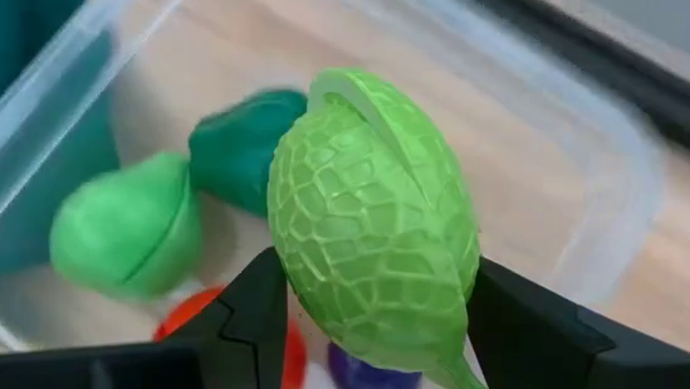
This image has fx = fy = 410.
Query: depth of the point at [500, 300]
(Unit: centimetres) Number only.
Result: 8.7
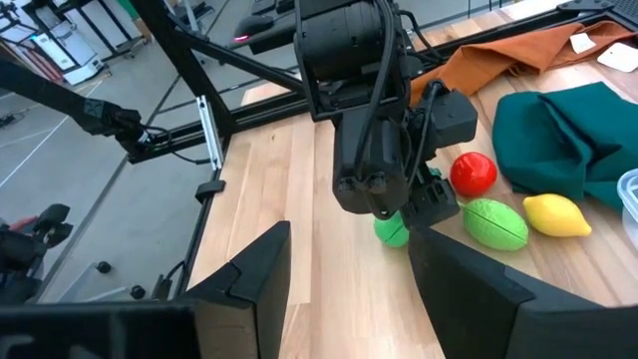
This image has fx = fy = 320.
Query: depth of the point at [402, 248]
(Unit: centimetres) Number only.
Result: 40.3
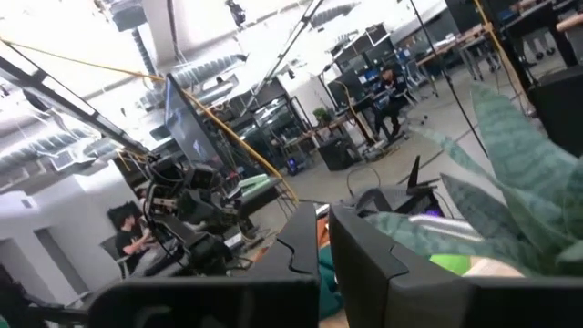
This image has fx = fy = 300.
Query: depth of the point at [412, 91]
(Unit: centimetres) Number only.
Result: 517.6
